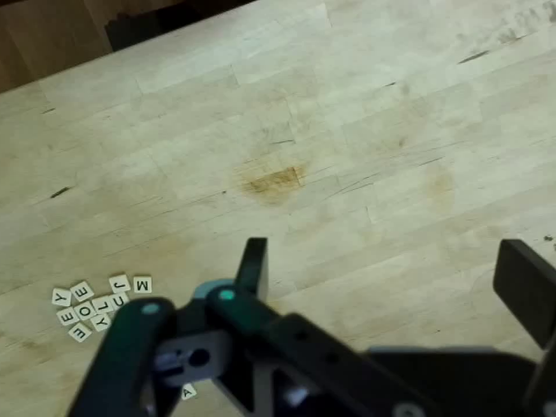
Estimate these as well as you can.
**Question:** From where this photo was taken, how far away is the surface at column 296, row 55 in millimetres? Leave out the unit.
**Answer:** 412

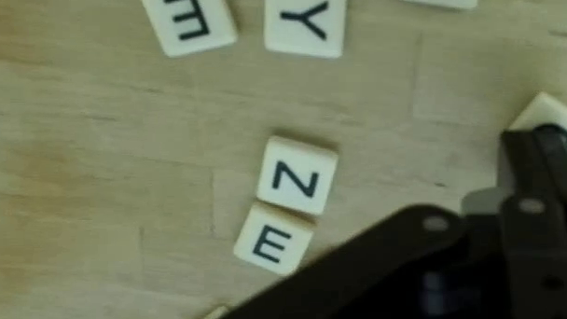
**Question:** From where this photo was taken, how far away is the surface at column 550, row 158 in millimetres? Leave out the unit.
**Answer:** 143

